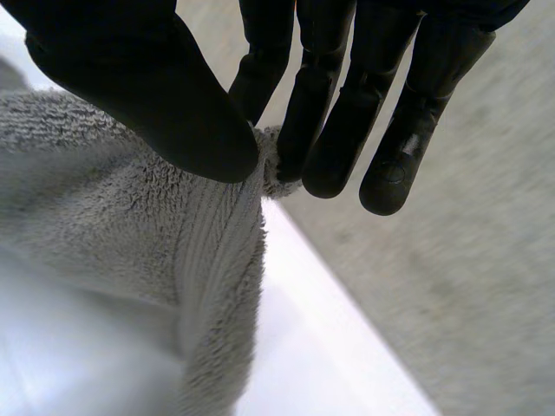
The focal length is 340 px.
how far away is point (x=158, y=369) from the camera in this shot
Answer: 35.5cm
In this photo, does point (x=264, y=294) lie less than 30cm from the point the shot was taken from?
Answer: No
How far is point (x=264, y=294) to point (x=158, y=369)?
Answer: 21.6cm
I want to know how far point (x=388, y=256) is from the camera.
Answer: 65.2cm
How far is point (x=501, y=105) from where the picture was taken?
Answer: 52.6cm
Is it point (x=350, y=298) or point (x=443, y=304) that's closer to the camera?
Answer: Point (x=443, y=304)
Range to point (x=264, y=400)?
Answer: 40.9cm
